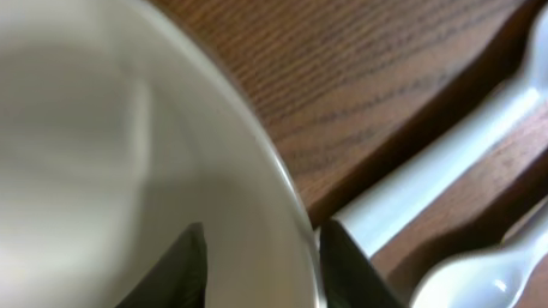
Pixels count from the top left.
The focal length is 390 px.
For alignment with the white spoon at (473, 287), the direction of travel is right.
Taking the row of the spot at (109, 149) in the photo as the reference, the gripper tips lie below it.
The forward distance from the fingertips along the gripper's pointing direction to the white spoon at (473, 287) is 0.026 m.
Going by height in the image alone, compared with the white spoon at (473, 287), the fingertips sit higher.
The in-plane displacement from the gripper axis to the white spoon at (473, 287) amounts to 0.079 m right and 0.046 m down.
